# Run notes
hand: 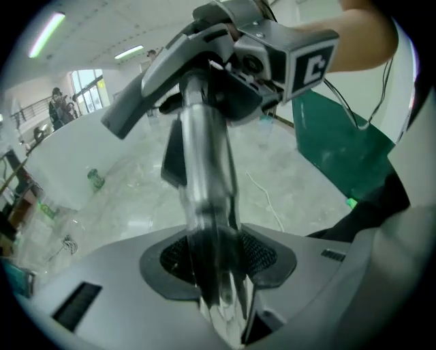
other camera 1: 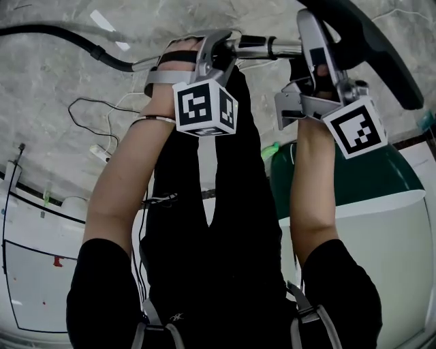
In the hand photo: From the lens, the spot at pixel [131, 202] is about 20.3 in away.
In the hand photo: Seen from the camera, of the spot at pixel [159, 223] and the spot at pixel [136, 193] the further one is the spot at pixel [136, 193].
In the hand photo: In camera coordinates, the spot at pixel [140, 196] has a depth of 21.8 in.
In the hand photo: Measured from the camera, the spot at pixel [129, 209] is 19.0 in away.
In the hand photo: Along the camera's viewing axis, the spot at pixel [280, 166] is 29.6 in out.
